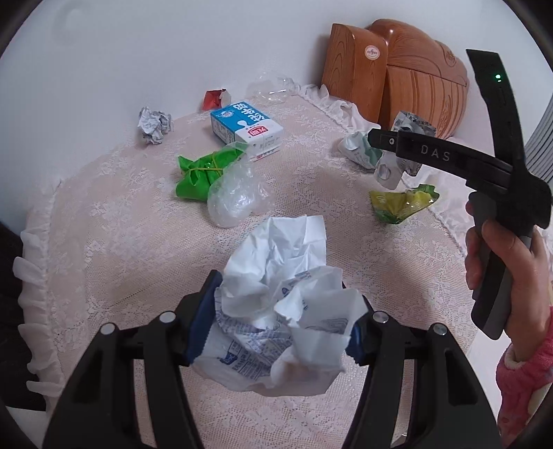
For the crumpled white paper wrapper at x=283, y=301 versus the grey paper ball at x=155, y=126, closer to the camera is the crumpled white paper wrapper.
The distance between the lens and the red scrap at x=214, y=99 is 33.5 cm.
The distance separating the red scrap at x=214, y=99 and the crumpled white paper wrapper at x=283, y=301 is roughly 37.9 cm.
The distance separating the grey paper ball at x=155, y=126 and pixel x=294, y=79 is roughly 33.1 cm.
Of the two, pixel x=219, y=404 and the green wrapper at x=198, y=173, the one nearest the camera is pixel x=219, y=404.
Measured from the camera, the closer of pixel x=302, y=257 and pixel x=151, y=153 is pixel x=302, y=257.
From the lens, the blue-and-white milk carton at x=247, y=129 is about 26.8 cm away.
